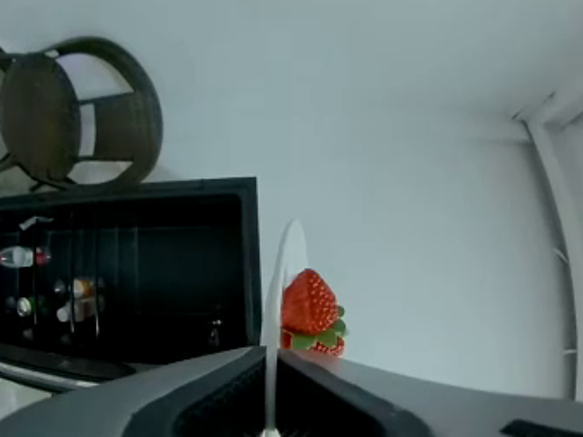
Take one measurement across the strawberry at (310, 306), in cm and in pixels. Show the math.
Actual size ≈ 3.3 cm
Edges: (310, 270), (310, 332)
Apparent size = 332 − 270 = 62 px
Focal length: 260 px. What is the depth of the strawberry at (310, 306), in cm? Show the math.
Distance = focal length × actual size ÷ apparent size = 260 × 3.3 ÷ 62 = 13.8 cm
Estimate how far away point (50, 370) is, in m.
0.38
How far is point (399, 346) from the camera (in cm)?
95.2
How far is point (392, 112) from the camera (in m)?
1.15
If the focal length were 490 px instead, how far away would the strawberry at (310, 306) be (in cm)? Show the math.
Distance = focal length × actual size ÷ apparent size = 490 × 3.3 ÷ 62 = 26.1 cm
